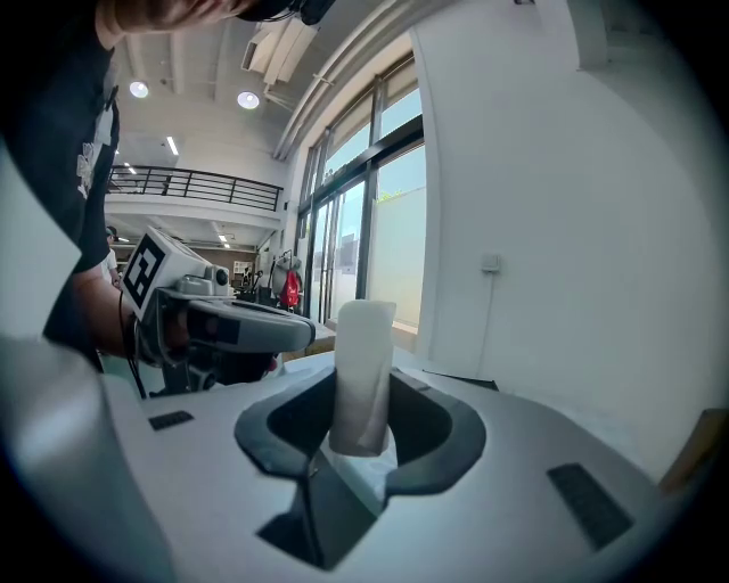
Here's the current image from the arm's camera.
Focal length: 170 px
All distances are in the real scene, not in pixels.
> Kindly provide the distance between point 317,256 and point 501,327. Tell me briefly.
Looks like 9.0 ft.
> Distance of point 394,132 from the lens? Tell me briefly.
Its depth is about 4.9 ft.
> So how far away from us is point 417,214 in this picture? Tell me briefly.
Somewhere near 4.7 ft.
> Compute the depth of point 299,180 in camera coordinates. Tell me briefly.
Looks like 12.1 ft.
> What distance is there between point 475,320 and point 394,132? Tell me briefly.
Looks like 6.6 ft.
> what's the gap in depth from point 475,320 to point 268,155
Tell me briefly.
Around 10.1 ft deeper.
